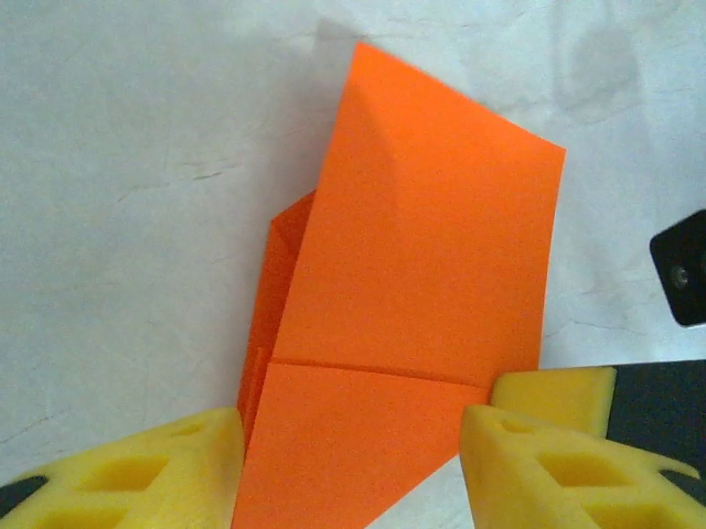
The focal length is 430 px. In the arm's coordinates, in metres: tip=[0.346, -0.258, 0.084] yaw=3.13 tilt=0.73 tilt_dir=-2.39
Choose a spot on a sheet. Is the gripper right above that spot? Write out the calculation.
Sheet: at (419, 276)
Going straight down, the gripper lands at: (248, 374)
Error right in the picture ≈ 0.050 m
Error up in the picture ≈ 0.033 m
Picture right, in the arm's axes = (cos(yaw), sin(yaw)) = (cos(3.13), sin(3.13)) = (-1.000, 0.012)
Picture up, in the arm's axes = (-sin(yaw), cos(yaw)) = (-0.012, -1.000)
Move = error right × picture right + error up × picture up = 0.050 × (-1.000, 0.012) + 0.033 × (-0.012, -1.000) = (-0.050, -0.032) m
Goal = tip + move = (0.346, -0.258) + (-0.050, -0.032) = (0.296, -0.290) m
Length of the move = √((-0.050)² + (-0.032)²) = 0.059 m
Lined up (within 0.02 m)? 0.059 ≥ 0.02, so no
